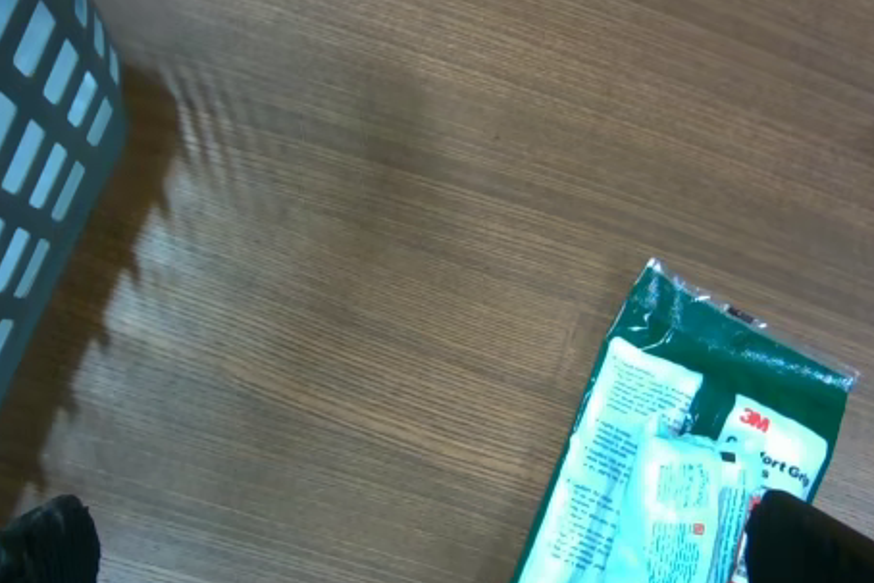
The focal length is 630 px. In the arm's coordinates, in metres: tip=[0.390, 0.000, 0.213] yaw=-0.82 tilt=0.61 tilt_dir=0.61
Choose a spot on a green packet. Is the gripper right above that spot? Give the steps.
Green packet: pixel (697, 374)
Going straight down, the gripper lands at: (380, 440)
Error right in the picture ≈ 0.164 m
Error up in the picture ≈ 0.035 m
Picture right, in the arm's axes = (cos(yaw), sin(yaw)) = (cos(-0.82), sin(-0.82)) = (0.682, -0.731)
Picture up, in the arm's axes = (-sin(yaw), cos(yaw)) = (0.731, 0.682)
Move = error right · picture right + error up · picture up = 0.164 · (0.682, -0.731) + 0.035 · (0.731, 0.682) = (0.137, -0.096) m
Goal = tip + move = (0.390, 0.000) + (0.137, -0.096) = (0.527, -0.096) m
Distance to move = √(0.137² + (-0.096)²) = 0.167 m
Lined up (within 0.02 m)? 0.167 ≥ 0.02, so no
